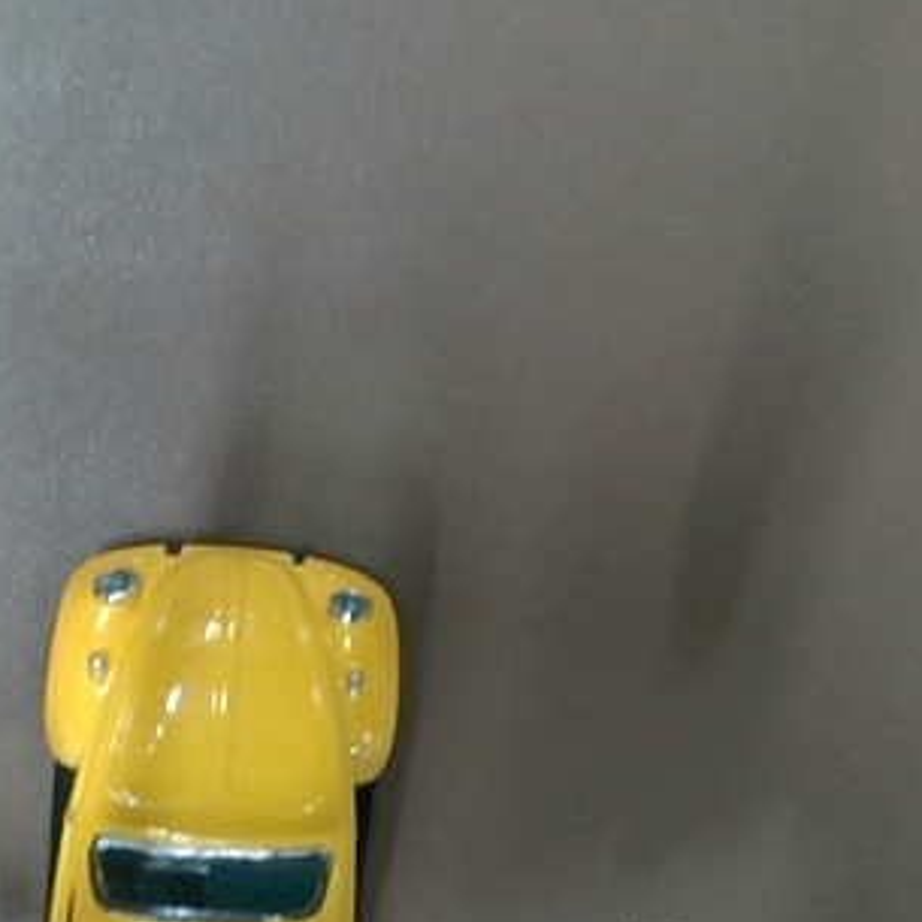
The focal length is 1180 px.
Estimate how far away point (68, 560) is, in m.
0.170
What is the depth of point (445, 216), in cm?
16.8
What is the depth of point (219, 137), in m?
0.163
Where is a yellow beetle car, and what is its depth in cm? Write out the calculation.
Pixel: (219, 675)
Endpoints: (51, 881), (356, 897)
Size in the image = sqrt((356 - 51)^2 + (897 - 881)^2) = 305 px
Actual size ≈ 4.0 cm
Depth = focal length * actual size / size in the image = 1180 * 4.0 / 305 = 15.5 cm
